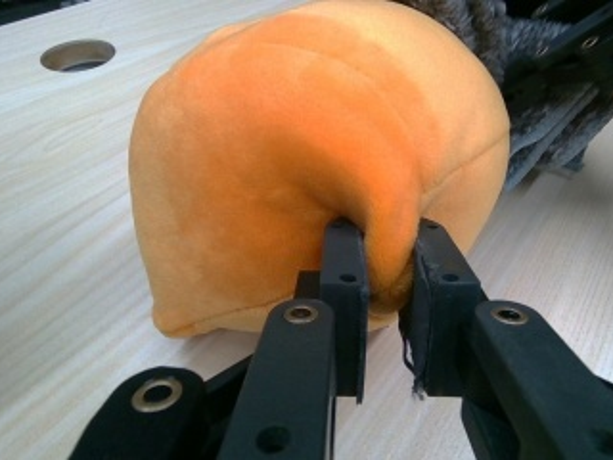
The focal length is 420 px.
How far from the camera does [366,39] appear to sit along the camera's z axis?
84 mm

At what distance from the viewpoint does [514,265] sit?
19.0 cm

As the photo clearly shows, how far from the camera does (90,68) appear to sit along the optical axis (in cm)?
32.8

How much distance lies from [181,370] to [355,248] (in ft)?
0.128

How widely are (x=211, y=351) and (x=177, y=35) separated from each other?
27.8 centimetres

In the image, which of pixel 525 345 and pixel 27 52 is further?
pixel 27 52

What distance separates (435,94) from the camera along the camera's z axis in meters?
0.101

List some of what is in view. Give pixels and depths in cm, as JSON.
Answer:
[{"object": "orange plush", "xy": [322, 144], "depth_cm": 8.4}, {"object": "grey fuzz", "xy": [531, 115], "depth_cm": 17.7}]

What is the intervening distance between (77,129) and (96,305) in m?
0.130

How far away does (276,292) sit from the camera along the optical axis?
0.111 metres

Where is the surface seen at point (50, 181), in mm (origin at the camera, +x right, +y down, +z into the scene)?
(-132, -26, 229)

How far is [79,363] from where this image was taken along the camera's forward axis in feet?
0.534

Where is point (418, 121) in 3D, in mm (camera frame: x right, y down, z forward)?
(27, -26, 99)

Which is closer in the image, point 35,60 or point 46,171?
point 46,171

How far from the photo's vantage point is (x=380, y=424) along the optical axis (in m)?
0.145

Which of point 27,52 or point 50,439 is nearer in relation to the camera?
point 50,439

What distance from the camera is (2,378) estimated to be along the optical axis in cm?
15.9

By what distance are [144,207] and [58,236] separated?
115 millimetres
